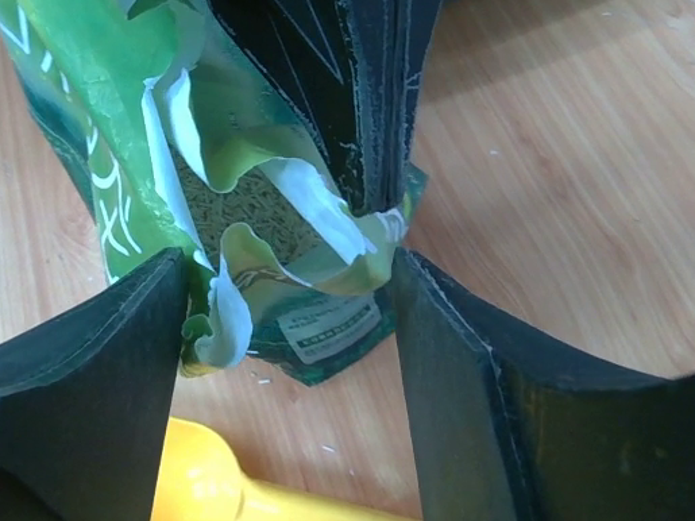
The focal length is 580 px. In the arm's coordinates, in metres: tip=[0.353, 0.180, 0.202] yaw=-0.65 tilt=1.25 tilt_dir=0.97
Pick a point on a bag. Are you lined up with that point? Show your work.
Bag: pixel (181, 142)
Spot straight below the gripper: (267, 268)
Error right in the image ≈ -0.019 m
Error up in the image ≈ 0.030 m
Image right, in the arm's axes = (cos(yaw), sin(yaw)) = (cos(-0.65), sin(-0.65)) = (0.796, -0.605)
Image up, in the arm's axes = (-sin(yaw), cos(yaw)) = (0.605, 0.796)
Move = error right × image right + error up × image up = -0.019 × (0.796, -0.605) + 0.030 × (0.605, 0.796) = (0.003, 0.035) m
New position = tip + move = (0.353, 0.180) + (0.003, 0.035) = (0.356, 0.215) m
Length of the move = √(0.003² + 0.035²) = 0.035 m
Lined up (within 0.02 m)? 0.035 ≥ 0.02, so no
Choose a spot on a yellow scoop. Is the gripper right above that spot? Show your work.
Yellow scoop: pixel (204, 490)
Spot straight below the gripper: (267, 268)
Error right in the image ≈ -0.062 m
Error up in the image ≈ -0.070 m
Image right, in the arm's axes = (cos(yaw), sin(yaw)) = (cos(-0.65), sin(-0.65)) = (0.796, -0.605)
Image up, in the arm's axes = (-sin(yaw), cos(yaw)) = (0.605, 0.796)
Move = error right × image right + error up × image up = -0.062 × (0.796, -0.605) + (-0.070) × (0.605, 0.796) = (-0.092, -0.018) m
New position = tip + move = (0.353, 0.180) + (-0.092, -0.018) = (0.261, 0.162) m
Length of the move = √((-0.092)² + (-0.018)²) = 0.094 m
Lined up (within 0.02 m)? 0.094 ≥ 0.02, so no
